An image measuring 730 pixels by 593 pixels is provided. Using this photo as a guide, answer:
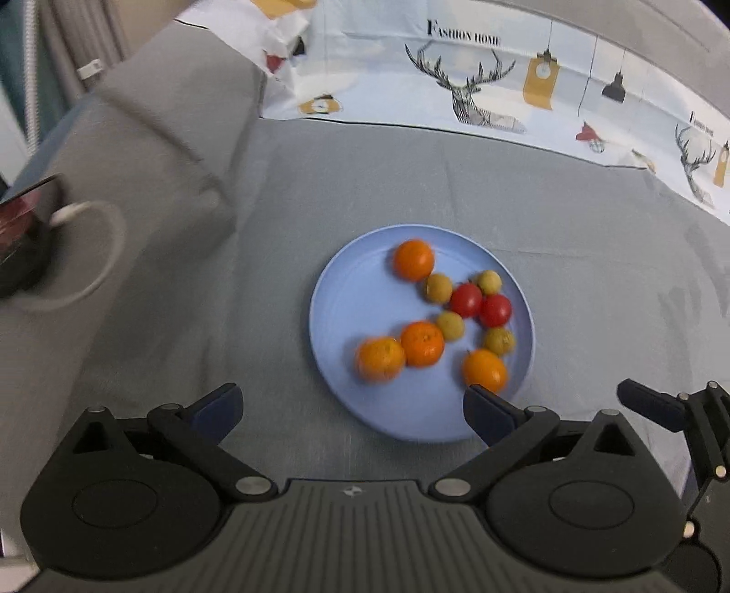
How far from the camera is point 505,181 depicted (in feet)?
1.270

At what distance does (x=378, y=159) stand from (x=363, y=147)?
0.095 feet

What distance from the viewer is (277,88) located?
0.396 metres

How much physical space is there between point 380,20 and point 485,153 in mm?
274

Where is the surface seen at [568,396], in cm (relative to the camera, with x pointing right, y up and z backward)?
(20.1, -8.7, -26.8)

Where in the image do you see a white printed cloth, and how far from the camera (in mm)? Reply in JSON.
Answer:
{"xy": [479, 82], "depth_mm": 463}

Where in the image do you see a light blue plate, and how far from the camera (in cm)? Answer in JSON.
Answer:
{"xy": [356, 292], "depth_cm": 29.6}

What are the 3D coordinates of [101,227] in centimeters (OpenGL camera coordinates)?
(-14.8, 4.5, -15.3)

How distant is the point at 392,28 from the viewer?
40.0cm

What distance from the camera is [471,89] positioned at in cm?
46.6

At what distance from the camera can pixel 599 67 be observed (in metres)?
0.372

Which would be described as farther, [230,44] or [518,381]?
[230,44]

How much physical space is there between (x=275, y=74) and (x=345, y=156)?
0.182 metres

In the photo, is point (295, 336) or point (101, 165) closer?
point (101, 165)

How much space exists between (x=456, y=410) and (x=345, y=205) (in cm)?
23.5

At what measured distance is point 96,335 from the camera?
14.6 centimetres

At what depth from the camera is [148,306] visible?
19.3 centimetres

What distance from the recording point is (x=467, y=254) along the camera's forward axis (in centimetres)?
31.0

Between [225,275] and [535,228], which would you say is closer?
[225,275]
